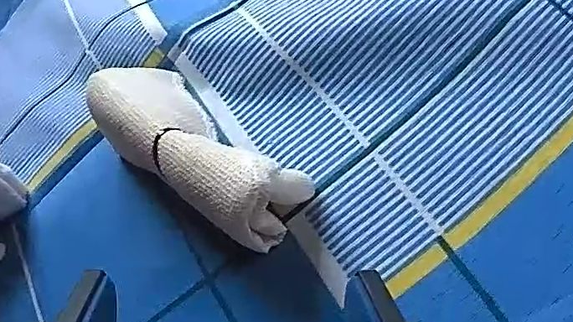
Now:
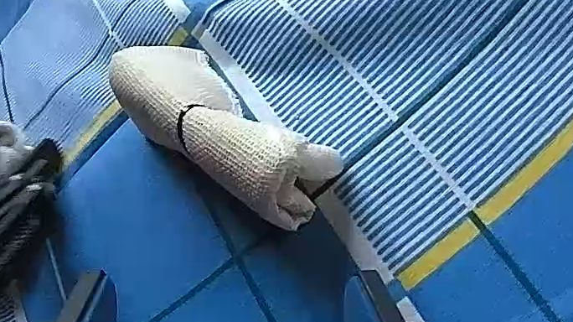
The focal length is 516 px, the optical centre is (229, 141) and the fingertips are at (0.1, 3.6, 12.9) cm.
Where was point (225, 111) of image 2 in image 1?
[200, 135]
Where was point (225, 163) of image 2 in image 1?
[199, 186]
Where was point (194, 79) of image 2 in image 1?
[170, 101]
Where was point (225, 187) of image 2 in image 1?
[198, 210]
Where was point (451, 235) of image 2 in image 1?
[420, 259]
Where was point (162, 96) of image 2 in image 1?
[138, 118]
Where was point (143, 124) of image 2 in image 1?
[118, 144]
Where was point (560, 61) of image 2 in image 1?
[530, 90]
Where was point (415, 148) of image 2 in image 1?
[385, 173]
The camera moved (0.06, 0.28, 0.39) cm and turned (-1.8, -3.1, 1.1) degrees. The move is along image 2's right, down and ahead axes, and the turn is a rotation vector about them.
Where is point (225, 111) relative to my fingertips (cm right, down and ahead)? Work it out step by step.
Same point in image 1: (200, 135)
Lens distortion: small
Without the rotation = (200, 135) rotated by (1.8, 3.1, -1.1) degrees = (228, 119)
Parallax in y = 119 - 111 = 8 px, too small to triangulate
Estimated depth ≈ 17.6 cm
Right of the camera = (x - centre x) · depth / focal length = (225 - 229) · 17.6 / 516 = -0.1 cm
Down from the camera = (y - centre y) · depth / focal length = (111 - 141) · 17.6 / 516 = -1.0 cm
Offset = (right, down, depth) - fingertips = (-0.1, -1.0, 17.6) - (0.1, 3.6, 12.9) = (-0.2, -4.6, 4.7) cm
If I closed now, would that point be between the fingertips? no
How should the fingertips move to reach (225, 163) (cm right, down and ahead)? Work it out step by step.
Same point in image 1: (199, 186)
Lens distortion: small
Without the rotation = (199, 186) rotated by (1.8, 3.1, -1.1) degrees = (228, 170)
Parallax in y = 170 - 163 = 7 px, too small to triangulate
Estimated depth ≈ 16.6 cm
Right of the camera = (x - centre x) · depth / focal length = (225 - 229) · 16.6 / 516 = -0.1 cm
Down from the camera = (y - centre y) · depth / focal length = (163 - 141) · 16.6 / 516 = 0.7 cm
Offset = (right, down, depth) - fingertips = (-0.1, 0.7, 16.6) - (0.1, 3.6, 12.9) = (-0.2, -2.9, 3.7) cm
If I closed now, would that point be between the fingertips? no
